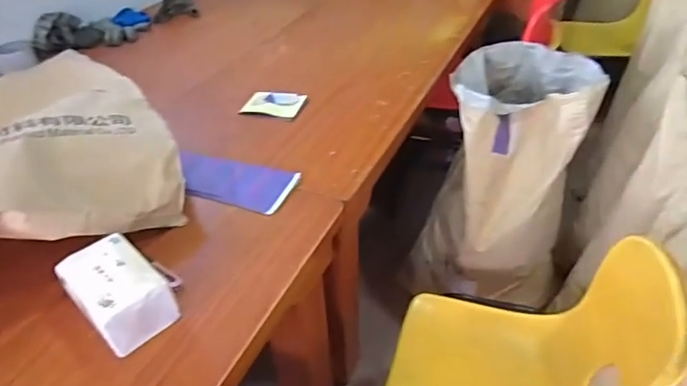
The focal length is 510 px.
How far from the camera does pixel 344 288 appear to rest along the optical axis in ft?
3.441

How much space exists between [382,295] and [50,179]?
3.011ft

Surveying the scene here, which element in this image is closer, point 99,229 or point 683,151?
point 99,229

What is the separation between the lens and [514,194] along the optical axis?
1077 mm

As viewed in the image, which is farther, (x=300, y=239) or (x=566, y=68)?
(x=566, y=68)

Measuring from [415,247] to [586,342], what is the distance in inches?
23.57

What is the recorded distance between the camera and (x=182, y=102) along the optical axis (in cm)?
106.9

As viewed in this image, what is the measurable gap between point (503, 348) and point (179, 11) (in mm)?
1254

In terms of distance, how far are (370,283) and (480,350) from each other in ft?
1.823

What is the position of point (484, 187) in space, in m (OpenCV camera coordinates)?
(0.296, -0.012, 1.078)

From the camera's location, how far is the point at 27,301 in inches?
27.11

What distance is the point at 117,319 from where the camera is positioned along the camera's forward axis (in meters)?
0.585

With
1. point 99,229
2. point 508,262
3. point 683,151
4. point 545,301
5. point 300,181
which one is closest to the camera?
point 99,229

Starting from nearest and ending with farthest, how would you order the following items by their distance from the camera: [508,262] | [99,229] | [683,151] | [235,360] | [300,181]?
[235,360]
[99,229]
[300,181]
[683,151]
[508,262]

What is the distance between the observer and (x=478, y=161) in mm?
1065

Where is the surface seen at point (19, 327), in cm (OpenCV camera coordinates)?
(-41.6, 17.3, 66.0)

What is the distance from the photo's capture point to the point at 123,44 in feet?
4.447

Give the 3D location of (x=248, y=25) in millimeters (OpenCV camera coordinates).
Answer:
(-265, -468, 1437)

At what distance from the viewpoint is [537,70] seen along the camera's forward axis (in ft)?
4.070

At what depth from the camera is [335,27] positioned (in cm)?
143.8

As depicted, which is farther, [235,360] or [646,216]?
[646,216]

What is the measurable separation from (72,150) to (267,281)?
1.082 feet

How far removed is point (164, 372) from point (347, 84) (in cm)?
73.3
